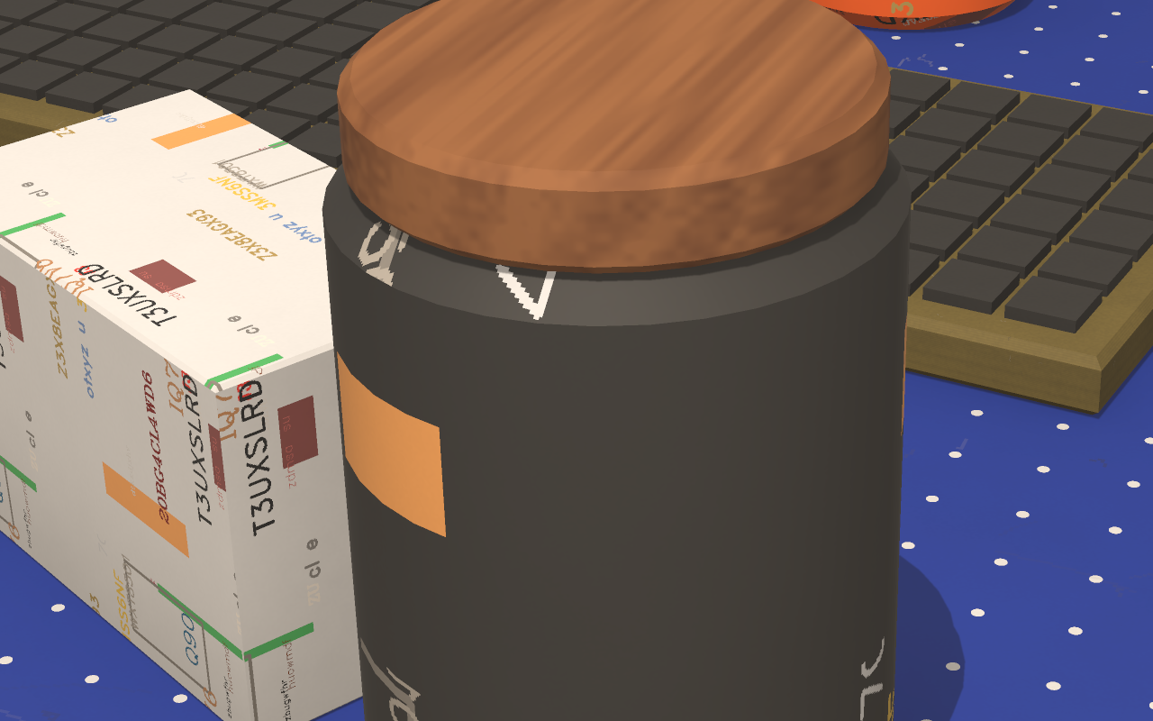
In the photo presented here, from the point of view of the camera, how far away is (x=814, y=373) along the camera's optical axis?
0.364 meters

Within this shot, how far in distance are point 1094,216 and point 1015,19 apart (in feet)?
0.553

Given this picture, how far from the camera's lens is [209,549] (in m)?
0.450

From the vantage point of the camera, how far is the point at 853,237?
36.5cm

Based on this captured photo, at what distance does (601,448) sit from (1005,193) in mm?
282

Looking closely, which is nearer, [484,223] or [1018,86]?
[484,223]

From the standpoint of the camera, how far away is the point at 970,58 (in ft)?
2.403

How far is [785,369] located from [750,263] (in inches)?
0.63

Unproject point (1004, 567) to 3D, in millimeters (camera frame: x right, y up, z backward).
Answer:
(82, -40, -506)

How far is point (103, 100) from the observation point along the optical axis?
26.84 inches

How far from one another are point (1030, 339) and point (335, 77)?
218mm

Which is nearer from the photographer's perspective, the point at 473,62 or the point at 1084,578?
the point at 473,62

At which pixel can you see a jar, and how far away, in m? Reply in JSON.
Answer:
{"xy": [621, 361], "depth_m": 0.353}

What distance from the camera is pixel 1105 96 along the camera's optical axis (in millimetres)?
706

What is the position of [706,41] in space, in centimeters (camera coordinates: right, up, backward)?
(1.9, 4.6, -38.4)

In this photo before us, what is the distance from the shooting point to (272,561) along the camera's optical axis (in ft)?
1.473

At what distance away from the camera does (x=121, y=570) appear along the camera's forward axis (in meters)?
0.484

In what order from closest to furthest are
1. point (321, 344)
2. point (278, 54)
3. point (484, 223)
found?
point (484, 223) < point (321, 344) < point (278, 54)
